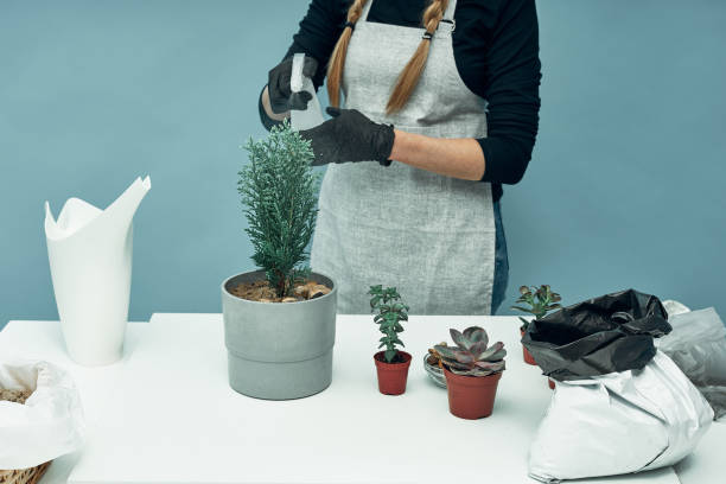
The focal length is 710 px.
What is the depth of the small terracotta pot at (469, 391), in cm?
101.2
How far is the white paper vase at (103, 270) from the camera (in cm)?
114.6
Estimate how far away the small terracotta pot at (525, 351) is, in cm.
122.3
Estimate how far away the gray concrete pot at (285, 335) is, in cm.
105.7
